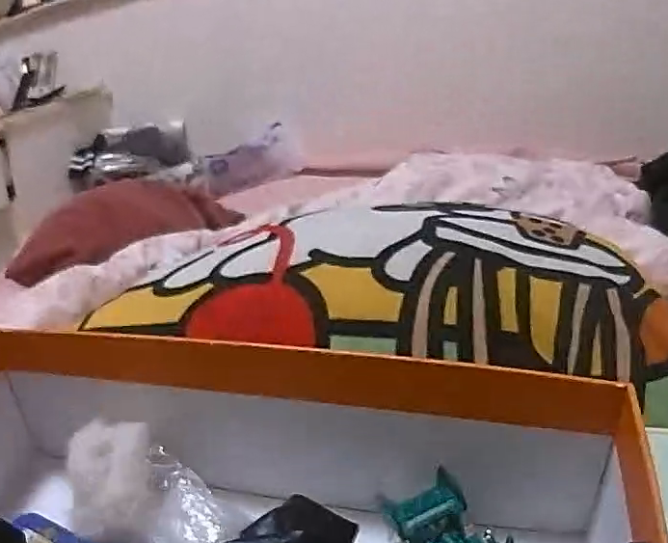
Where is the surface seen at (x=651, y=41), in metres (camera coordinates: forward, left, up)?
(1.118, -0.667, 0.550)

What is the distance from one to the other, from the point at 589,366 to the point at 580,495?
0.09 metres

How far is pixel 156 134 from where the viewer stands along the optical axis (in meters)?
1.48

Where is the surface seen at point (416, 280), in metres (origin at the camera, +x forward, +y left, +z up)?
(0.272, -0.038, -0.004)

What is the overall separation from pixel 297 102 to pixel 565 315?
126.2cm

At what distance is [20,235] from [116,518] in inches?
53.37

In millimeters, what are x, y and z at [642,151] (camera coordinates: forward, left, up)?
(1219, -690, 306)

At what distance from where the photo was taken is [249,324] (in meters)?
0.26

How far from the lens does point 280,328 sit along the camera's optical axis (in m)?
0.26

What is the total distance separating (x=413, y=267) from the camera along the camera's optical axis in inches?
10.99

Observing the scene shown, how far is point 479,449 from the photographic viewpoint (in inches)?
6.68

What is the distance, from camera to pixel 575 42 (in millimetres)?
1181

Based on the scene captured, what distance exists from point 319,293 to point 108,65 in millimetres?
1519

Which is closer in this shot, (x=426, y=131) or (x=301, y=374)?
(x=301, y=374)

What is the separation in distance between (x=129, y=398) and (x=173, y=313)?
7.2 cm

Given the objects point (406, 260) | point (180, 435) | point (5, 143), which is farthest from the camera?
point (5, 143)

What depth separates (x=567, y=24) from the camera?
1172mm

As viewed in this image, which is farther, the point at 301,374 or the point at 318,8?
the point at 318,8

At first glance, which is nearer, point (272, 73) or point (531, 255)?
point (531, 255)

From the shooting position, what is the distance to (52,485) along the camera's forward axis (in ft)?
0.71

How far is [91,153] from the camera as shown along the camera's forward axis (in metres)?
1.47

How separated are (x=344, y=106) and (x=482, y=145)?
0.34 meters

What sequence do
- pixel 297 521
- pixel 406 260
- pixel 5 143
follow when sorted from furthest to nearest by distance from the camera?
pixel 5 143 > pixel 406 260 > pixel 297 521
